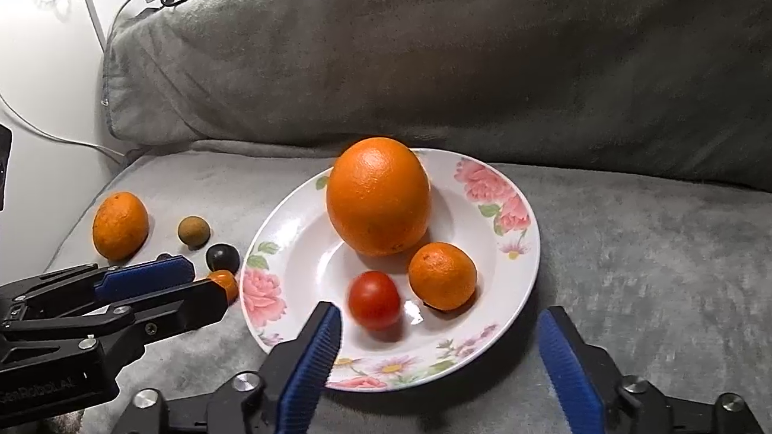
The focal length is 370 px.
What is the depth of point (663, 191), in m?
0.245
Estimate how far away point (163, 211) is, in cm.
31.8
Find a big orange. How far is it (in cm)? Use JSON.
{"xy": [376, 188], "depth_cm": 19.9}
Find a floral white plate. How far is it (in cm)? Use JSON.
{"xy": [297, 263], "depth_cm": 22.8}
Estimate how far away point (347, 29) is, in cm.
23.8
